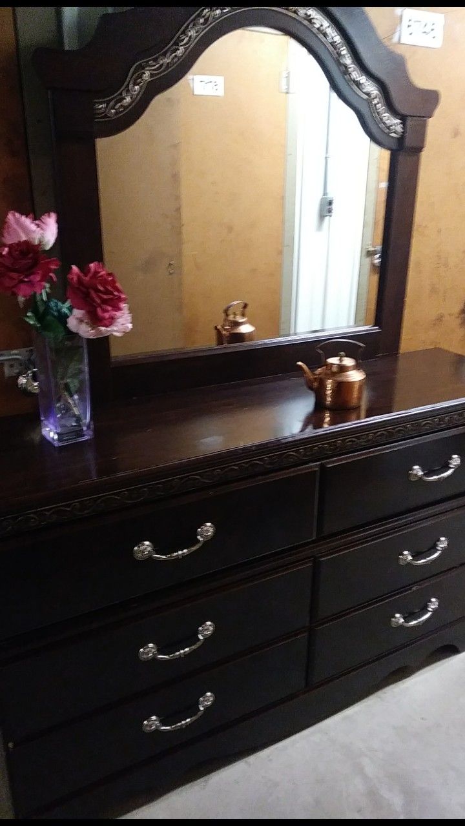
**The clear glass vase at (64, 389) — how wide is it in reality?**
0.4 ft

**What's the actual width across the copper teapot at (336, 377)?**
0.6 ft

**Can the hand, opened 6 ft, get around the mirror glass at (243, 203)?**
Yes

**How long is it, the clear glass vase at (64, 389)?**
0.8 ft

